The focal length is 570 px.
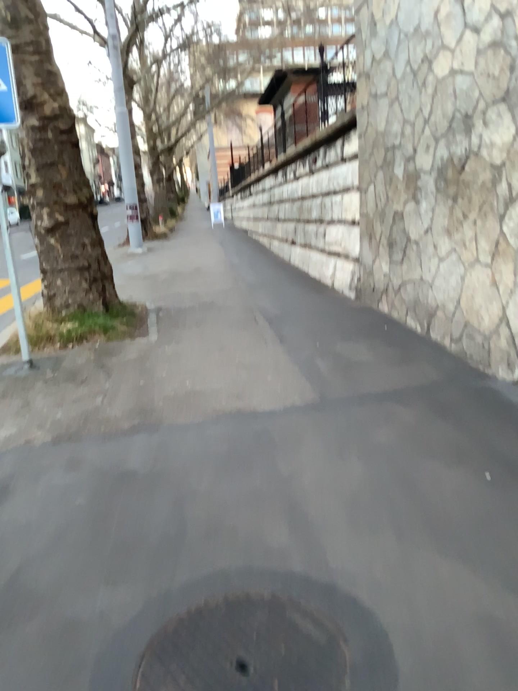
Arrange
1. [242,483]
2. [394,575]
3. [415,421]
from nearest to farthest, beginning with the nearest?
1. [394,575]
2. [242,483]
3. [415,421]

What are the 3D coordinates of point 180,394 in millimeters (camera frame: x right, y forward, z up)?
(-623, 4582, -454)

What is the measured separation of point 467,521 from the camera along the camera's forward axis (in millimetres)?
2535

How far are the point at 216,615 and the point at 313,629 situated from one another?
1.20 feet

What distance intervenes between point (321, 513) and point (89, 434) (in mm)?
1945

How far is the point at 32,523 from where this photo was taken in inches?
112

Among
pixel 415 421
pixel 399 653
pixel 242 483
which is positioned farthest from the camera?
pixel 415 421

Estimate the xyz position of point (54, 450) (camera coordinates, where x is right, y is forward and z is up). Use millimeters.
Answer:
(-1336, 3711, -739)

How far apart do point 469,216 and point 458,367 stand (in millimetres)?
1194

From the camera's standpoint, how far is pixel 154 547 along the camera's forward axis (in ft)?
8.32

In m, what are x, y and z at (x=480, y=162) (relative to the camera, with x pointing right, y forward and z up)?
(1.63, 4.14, 1.29)

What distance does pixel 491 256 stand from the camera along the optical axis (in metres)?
4.24

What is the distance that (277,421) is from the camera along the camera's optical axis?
3.87 m

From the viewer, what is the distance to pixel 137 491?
306 cm

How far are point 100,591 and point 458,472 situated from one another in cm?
185

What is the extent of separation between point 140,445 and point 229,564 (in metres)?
1.46

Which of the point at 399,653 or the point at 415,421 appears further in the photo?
the point at 415,421

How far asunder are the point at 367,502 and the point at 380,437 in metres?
0.76

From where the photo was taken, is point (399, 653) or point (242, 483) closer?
point (399, 653)

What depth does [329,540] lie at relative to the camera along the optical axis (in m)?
2.48

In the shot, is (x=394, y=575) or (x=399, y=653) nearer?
(x=399, y=653)

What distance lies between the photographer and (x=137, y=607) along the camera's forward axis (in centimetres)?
216

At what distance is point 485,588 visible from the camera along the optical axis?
211 centimetres
